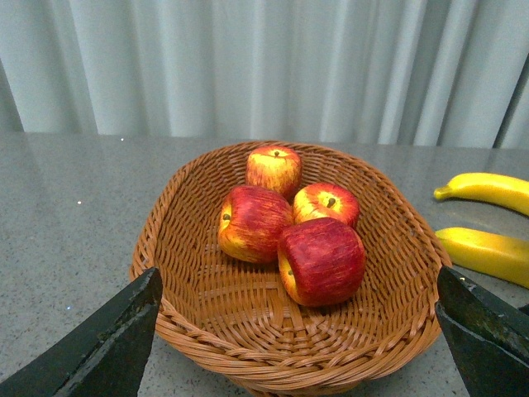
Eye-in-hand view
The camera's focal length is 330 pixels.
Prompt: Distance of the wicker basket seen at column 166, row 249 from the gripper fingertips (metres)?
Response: 0.193

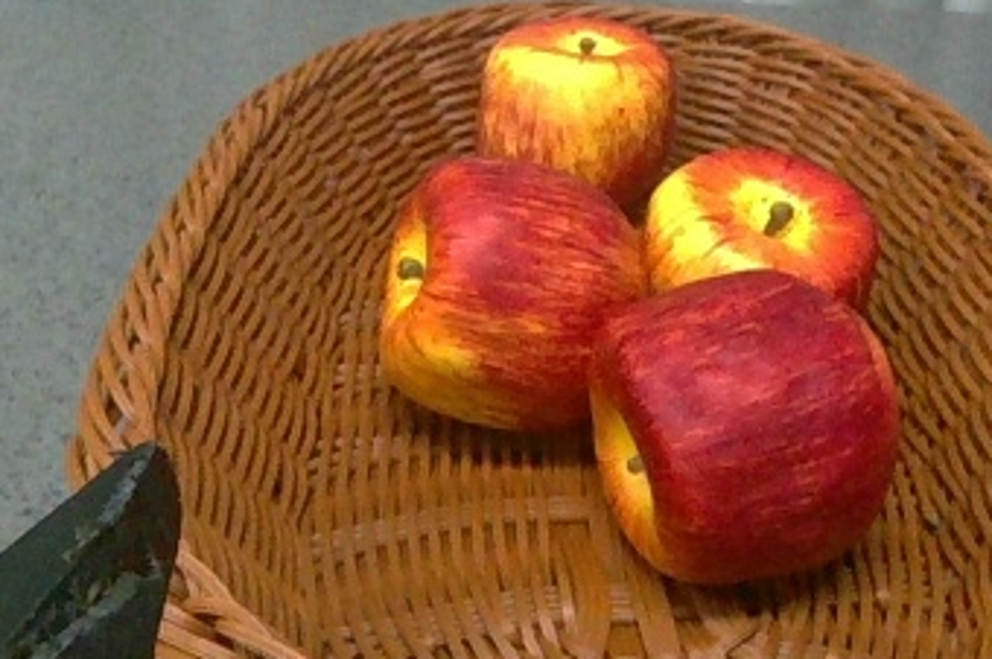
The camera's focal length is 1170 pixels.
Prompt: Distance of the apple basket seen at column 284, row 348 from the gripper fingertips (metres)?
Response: 0.242

